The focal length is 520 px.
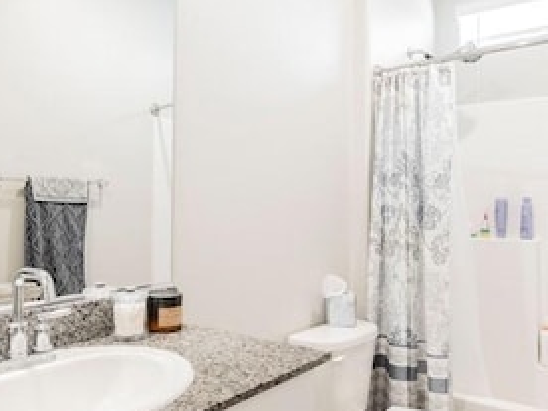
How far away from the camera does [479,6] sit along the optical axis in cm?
272

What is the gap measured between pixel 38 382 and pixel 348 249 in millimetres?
1437

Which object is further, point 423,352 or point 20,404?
point 423,352

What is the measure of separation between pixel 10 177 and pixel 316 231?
3.86 ft

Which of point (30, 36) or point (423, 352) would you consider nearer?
point (30, 36)

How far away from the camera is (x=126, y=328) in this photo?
4.26 feet

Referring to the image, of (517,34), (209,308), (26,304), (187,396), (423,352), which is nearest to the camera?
(187,396)

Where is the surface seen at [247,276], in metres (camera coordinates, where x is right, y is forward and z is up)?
(-0.08, 1.72, -0.24)

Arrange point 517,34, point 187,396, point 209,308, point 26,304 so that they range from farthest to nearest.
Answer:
point 517,34 > point 209,308 > point 26,304 > point 187,396

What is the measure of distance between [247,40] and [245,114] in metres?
0.25

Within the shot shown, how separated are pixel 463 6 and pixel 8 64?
242 cm

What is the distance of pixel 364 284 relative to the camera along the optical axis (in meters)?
2.25

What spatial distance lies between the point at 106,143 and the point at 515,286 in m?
1.93

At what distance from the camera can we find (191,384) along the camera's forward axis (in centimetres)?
101

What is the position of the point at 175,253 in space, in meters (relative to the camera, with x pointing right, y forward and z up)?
(-0.28, 1.48, -0.13)

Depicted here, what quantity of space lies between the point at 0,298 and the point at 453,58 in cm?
183

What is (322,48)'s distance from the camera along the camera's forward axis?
2.09 meters

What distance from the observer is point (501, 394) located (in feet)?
7.67

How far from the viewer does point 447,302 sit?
6.76ft

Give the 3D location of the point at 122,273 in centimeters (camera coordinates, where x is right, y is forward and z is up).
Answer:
(-40, 138, -18)

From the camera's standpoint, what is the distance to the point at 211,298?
1.60m

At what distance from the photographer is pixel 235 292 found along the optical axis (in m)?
1.68

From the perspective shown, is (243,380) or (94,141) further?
(94,141)
